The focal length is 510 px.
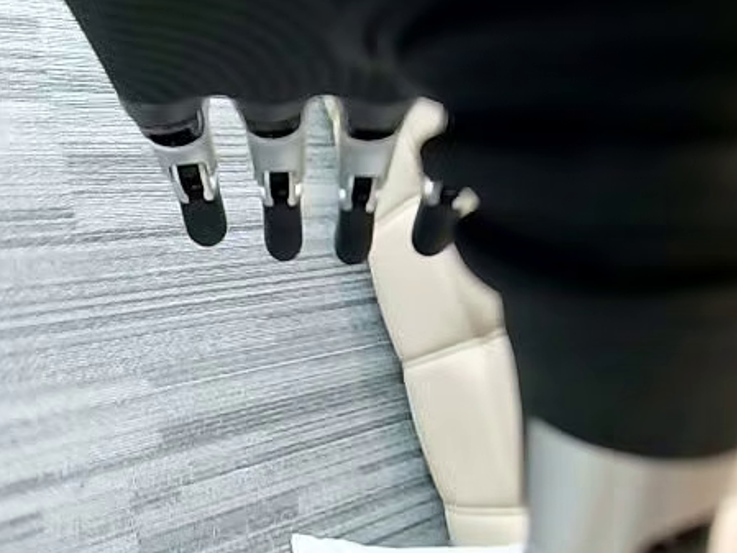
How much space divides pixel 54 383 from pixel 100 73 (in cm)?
42.9

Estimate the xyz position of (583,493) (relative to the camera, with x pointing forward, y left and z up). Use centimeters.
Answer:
(6.8, -2.9, -3.0)

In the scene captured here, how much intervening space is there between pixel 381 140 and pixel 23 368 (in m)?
0.613

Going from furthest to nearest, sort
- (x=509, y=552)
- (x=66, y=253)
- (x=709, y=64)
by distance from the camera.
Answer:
(x=66, y=253) → (x=509, y=552) → (x=709, y=64)

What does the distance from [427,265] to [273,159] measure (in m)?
0.506

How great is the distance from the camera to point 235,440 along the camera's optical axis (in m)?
0.644

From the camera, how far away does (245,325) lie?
0.704 meters

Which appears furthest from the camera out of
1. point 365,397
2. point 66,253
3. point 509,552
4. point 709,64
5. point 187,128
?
point 365,397

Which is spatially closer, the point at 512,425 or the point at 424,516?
the point at 512,425

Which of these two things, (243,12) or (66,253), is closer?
(243,12)

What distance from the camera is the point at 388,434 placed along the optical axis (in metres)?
0.748

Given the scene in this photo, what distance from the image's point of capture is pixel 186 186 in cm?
14.9

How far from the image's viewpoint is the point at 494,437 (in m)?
0.559

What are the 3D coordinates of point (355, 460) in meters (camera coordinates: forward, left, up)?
(0.709, 0.020, -0.264)

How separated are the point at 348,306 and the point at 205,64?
721mm

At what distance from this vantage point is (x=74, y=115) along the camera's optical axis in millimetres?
696

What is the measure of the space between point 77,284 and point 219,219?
546 mm

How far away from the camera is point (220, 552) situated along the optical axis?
1.938ft

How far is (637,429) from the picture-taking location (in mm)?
61

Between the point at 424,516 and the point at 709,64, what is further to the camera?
the point at 424,516

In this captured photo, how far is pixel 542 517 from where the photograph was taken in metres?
0.073

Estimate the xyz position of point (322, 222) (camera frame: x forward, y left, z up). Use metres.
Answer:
(0.821, 0.074, 0.084)
